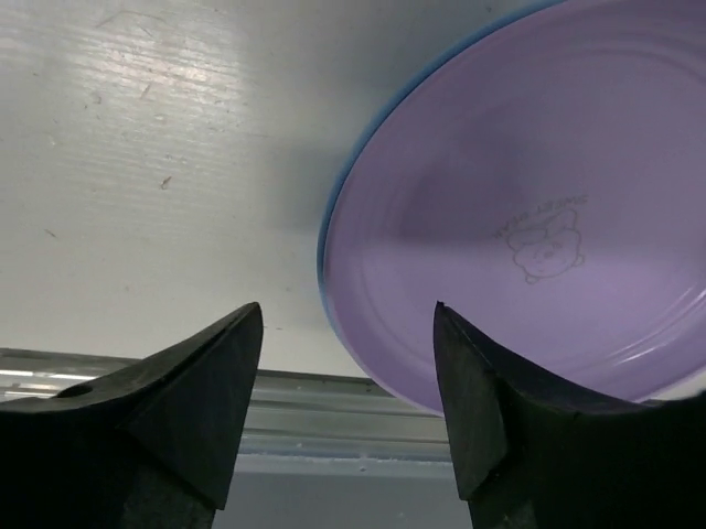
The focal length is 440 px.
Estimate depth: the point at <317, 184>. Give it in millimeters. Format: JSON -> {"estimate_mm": 182}
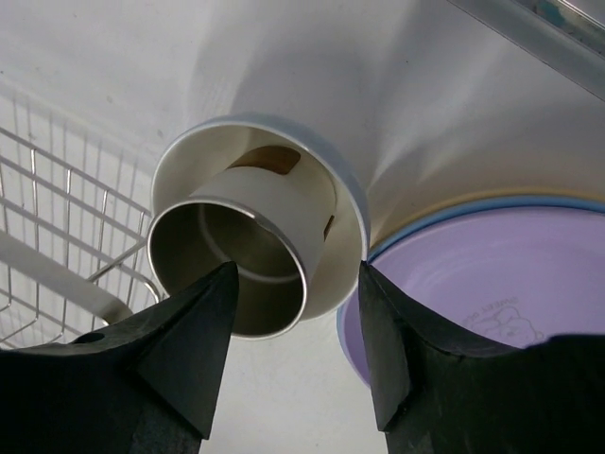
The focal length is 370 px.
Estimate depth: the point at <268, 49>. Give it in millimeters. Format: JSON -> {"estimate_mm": 199}
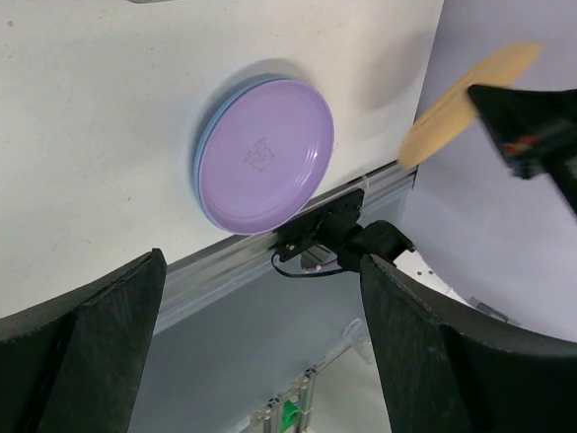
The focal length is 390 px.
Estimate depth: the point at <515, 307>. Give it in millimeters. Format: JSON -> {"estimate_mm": 786}
